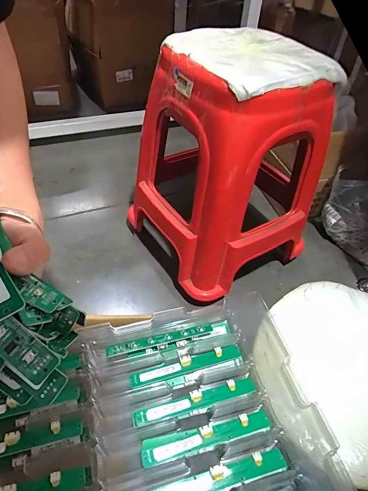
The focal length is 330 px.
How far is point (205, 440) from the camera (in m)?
0.345
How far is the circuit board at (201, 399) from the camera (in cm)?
37.7
